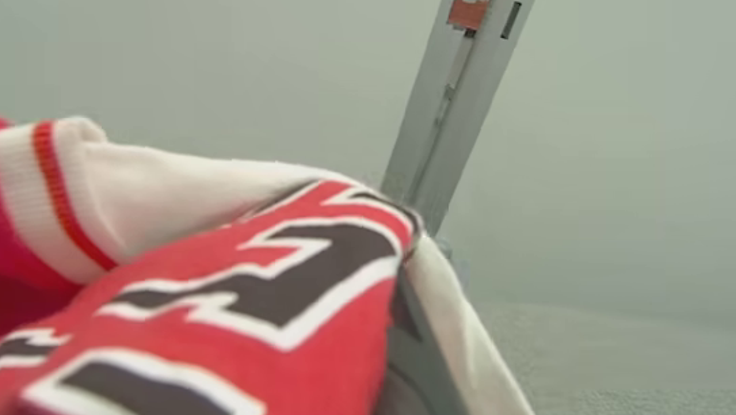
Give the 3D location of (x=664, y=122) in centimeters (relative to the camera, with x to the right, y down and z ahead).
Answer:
(28.5, -8.2, 66.0)

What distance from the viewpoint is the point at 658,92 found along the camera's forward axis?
0.64m

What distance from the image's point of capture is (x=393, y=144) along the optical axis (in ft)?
2.09

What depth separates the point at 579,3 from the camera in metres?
0.59

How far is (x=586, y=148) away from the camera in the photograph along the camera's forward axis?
0.67m

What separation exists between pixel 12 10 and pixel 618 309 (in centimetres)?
68.5

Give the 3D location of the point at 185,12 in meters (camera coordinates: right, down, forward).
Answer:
(-0.154, -0.164, 0.545)

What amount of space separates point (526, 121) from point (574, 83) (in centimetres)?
5.4

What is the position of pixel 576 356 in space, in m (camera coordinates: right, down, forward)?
(0.121, 0.086, 0.401)

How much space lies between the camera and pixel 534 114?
640 millimetres

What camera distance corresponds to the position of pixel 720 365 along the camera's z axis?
42.9cm

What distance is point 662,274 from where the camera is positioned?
75.7 centimetres

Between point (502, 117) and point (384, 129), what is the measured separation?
0.368ft

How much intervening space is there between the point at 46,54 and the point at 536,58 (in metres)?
0.43

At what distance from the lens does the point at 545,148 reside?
2.164ft

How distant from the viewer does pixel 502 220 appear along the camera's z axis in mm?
696
